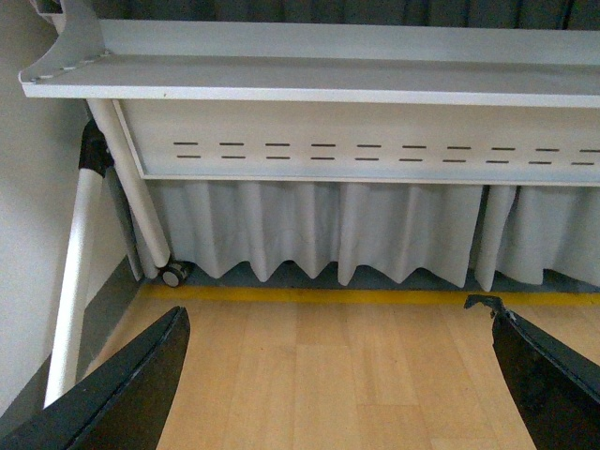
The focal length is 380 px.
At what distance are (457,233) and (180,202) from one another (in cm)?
63.8

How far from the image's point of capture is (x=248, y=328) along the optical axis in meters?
0.833

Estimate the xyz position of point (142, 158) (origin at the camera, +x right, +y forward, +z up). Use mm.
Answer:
(-310, 736, 141)

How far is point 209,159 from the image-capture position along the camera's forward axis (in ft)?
2.436

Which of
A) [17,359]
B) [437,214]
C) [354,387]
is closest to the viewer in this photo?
[17,359]

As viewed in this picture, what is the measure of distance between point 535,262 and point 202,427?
801mm

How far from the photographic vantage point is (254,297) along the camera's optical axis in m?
0.910

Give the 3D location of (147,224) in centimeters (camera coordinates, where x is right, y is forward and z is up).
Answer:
(-33.2, 81.5, 1.3)

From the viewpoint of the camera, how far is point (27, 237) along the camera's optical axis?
62.8cm

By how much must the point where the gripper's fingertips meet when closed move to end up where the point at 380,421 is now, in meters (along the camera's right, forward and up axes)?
(0.136, 0.569, -0.323)

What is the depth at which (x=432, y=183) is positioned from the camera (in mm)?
825

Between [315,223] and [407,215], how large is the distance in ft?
0.687

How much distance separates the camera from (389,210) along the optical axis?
0.872 metres

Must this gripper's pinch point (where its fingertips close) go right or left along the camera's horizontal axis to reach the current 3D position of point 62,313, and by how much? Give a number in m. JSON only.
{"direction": "left", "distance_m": 0.391}

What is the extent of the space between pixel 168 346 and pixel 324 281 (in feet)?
2.914

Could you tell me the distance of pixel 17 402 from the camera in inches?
22.61

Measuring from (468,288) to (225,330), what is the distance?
0.612 m

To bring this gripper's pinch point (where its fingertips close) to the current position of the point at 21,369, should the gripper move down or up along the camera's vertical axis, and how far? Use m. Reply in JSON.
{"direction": "down", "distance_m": 0.202}

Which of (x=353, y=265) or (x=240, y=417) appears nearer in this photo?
(x=240, y=417)

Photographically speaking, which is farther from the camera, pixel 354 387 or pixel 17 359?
pixel 354 387

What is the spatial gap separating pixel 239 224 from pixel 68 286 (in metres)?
0.399

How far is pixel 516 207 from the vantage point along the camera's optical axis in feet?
2.775

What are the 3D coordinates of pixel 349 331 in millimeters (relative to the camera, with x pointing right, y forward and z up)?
(110, 833, -225)

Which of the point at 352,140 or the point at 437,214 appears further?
the point at 437,214

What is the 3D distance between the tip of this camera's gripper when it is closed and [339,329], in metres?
0.767

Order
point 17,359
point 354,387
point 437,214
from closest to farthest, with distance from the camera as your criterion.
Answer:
point 17,359
point 354,387
point 437,214

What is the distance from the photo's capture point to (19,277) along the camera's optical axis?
60.9 centimetres
